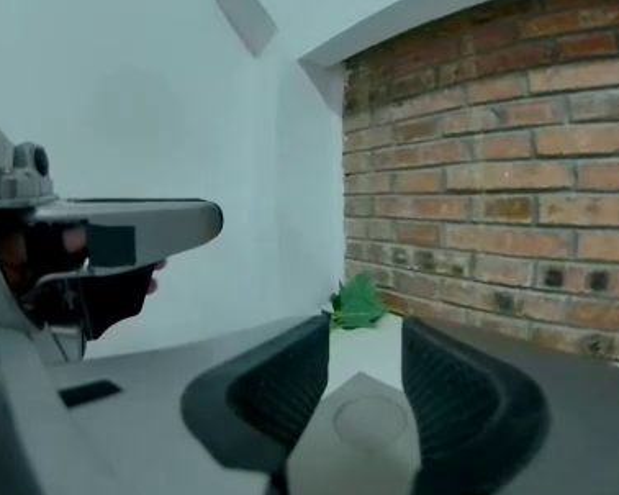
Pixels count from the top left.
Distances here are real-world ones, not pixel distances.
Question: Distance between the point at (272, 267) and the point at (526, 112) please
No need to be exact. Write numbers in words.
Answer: sixty-three centimetres

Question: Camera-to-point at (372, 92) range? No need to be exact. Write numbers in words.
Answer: fifty-three centimetres

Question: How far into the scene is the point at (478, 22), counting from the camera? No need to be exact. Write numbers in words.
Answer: twenty-eight centimetres

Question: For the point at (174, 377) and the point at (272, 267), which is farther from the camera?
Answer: the point at (272, 267)

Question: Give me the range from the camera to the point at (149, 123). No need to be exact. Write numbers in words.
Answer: forty-nine centimetres

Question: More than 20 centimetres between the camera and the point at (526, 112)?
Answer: yes

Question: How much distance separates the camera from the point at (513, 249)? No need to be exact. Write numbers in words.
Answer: thirty-five centimetres

